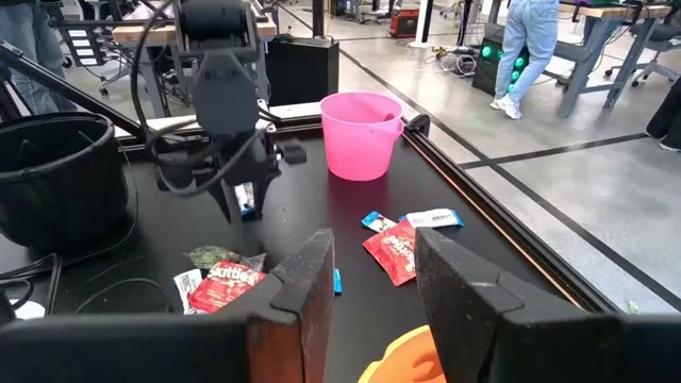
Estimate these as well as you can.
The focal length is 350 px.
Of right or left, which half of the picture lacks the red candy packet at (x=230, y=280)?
Right.
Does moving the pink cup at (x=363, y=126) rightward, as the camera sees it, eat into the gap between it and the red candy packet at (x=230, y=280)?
No.
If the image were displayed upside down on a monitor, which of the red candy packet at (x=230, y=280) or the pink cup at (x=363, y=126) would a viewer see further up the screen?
The red candy packet.
